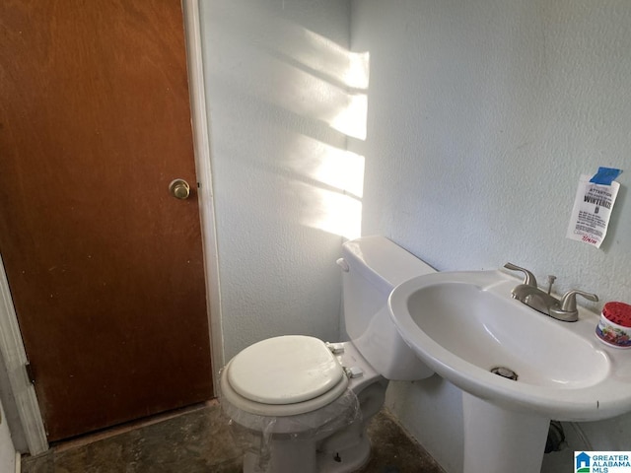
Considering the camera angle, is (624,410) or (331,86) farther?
(331,86)

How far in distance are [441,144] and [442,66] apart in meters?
0.22

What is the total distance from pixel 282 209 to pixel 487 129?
823 millimetres

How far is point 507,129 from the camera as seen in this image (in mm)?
1014

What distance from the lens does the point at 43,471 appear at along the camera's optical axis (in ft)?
4.65

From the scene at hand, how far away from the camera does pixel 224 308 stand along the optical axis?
5.38 ft

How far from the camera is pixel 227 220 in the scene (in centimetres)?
153

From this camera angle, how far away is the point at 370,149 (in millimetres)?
1520

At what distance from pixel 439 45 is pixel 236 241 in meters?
0.98

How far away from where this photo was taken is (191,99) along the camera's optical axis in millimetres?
1361

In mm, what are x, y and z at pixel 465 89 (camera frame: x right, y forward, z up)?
(419, 1105, 411)

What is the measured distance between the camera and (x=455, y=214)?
3.93 feet

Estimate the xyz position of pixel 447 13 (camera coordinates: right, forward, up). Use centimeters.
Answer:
(37, 112, 63)

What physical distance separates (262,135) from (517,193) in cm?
90

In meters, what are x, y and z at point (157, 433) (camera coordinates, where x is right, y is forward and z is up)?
(-0.64, 1.59, -0.79)

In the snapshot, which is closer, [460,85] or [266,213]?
[460,85]

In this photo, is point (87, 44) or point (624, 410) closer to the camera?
point (624, 410)

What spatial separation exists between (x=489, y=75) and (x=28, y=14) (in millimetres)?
1296

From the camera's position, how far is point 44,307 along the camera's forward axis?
1.37 metres

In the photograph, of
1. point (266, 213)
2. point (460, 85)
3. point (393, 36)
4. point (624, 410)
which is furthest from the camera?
point (266, 213)

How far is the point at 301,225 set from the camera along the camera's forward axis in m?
1.66

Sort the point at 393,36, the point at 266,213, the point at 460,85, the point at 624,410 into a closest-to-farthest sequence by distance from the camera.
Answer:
the point at 624,410 → the point at 460,85 → the point at 393,36 → the point at 266,213

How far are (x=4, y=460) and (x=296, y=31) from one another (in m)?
1.74
